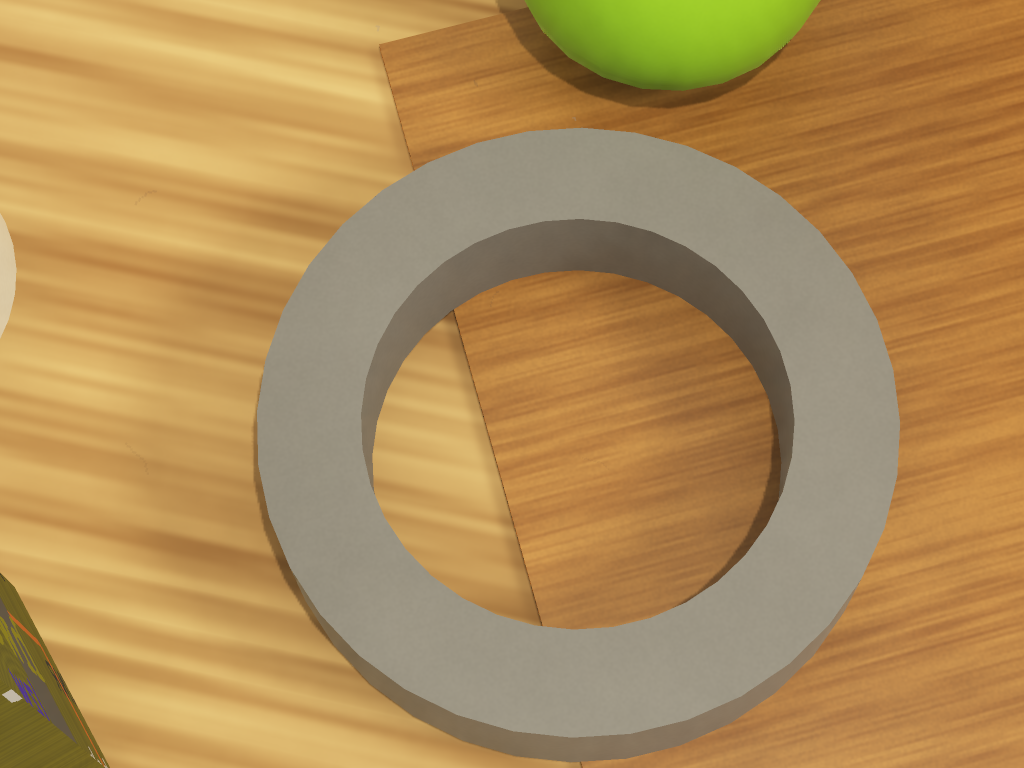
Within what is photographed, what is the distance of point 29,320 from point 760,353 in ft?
0.460

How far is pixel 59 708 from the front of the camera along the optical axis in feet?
1.165

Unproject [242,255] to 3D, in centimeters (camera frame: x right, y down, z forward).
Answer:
(-5.2, -2.5, 41.5)

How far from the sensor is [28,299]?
1.354 ft

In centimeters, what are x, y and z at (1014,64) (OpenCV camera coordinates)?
(9.9, -6.3, 42.2)

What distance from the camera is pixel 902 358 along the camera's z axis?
402 mm

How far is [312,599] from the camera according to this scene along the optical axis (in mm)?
364

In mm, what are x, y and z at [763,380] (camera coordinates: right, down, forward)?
(47, -1, 398)

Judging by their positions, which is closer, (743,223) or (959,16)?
(743,223)

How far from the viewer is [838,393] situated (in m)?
0.374

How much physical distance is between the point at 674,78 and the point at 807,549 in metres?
0.092

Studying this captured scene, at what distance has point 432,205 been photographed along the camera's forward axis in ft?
1.274

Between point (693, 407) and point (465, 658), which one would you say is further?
point (693, 407)

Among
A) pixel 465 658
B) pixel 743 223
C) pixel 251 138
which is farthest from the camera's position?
pixel 251 138

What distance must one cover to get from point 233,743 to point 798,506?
0.109 metres

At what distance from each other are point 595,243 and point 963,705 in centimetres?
10.7

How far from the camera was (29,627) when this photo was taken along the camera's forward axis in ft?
1.243

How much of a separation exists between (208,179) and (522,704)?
5.08 inches

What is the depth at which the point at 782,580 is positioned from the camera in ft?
1.192

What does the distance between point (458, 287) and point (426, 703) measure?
82 mm

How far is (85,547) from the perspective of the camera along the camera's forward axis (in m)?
0.396

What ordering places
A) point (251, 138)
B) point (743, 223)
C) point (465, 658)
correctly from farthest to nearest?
point (251, 138) → point (743, 223) → point (465, 658)

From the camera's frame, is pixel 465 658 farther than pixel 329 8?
No
